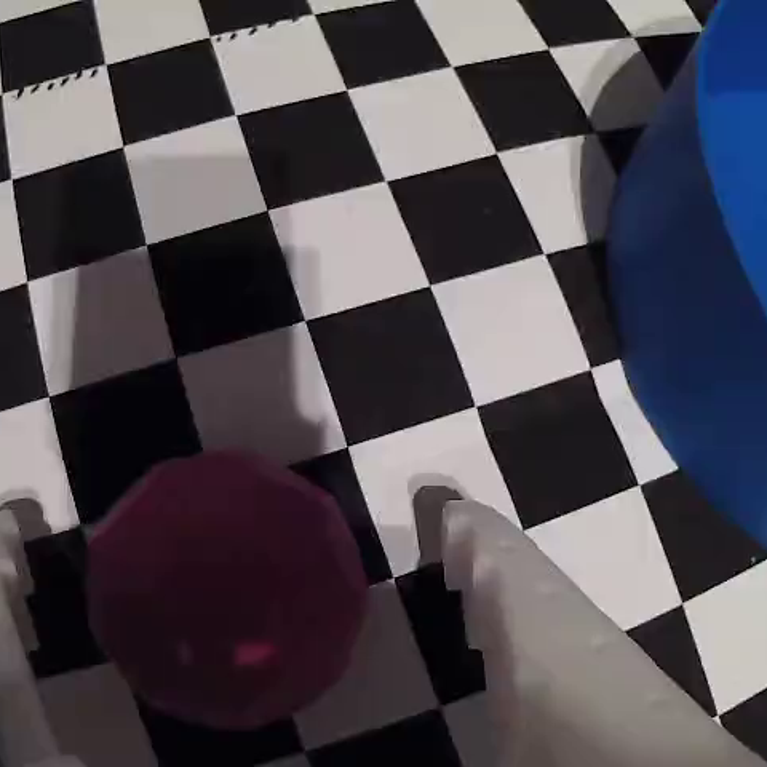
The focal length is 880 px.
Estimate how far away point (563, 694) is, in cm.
7.8
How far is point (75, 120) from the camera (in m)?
0.14
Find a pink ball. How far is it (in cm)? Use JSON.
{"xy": [229, 579], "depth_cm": 9.1}
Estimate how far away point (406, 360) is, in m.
0.13
